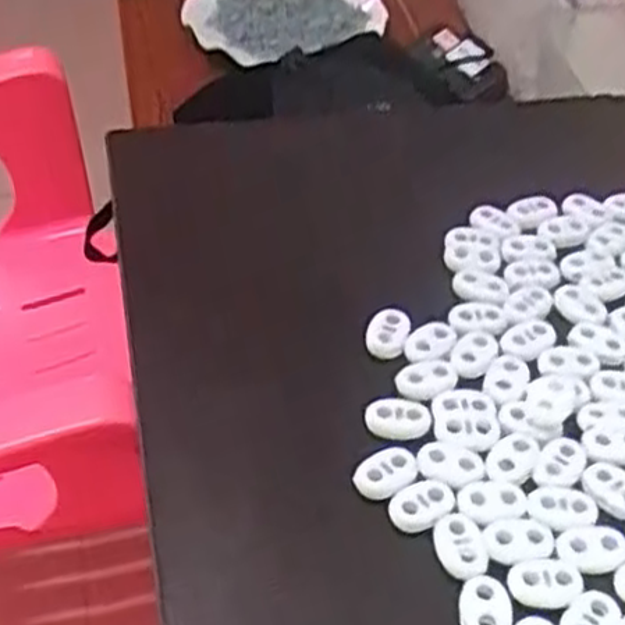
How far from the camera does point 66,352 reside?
3.357ft

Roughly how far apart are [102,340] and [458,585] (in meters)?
0.78

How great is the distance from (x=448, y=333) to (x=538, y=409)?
47 millimetres

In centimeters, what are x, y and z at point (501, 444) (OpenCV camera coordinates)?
(6.4, 4.5, 32.9)

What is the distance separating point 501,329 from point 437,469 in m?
0.07

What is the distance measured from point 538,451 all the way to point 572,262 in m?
0.10

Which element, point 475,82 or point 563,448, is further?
point 475,82

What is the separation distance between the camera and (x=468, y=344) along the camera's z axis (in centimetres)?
36.3

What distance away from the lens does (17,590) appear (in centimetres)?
111.6

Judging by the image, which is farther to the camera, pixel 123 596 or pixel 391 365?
pixel 123 596

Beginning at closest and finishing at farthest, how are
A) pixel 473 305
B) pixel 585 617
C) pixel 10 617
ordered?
pixel 585 617 < pixel 473 305 < pixel 10 617

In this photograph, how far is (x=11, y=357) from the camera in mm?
1029

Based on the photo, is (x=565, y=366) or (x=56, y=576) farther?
(x=56, y=576)

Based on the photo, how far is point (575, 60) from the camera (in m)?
0.75

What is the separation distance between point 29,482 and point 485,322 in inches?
18.66

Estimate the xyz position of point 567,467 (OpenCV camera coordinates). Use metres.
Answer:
(0.085, 0.052, 0.326)

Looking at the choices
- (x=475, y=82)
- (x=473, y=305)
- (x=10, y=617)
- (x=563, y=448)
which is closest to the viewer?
(x=563, y=448)

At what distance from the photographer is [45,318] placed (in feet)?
3.42

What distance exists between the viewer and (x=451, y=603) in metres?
0.29

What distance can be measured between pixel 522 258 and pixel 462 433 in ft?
0.33

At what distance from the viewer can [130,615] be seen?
109.8 cm

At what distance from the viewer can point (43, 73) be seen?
0.95 m

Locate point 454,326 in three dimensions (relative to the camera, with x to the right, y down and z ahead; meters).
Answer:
(0.053, 0.005, 0.368)
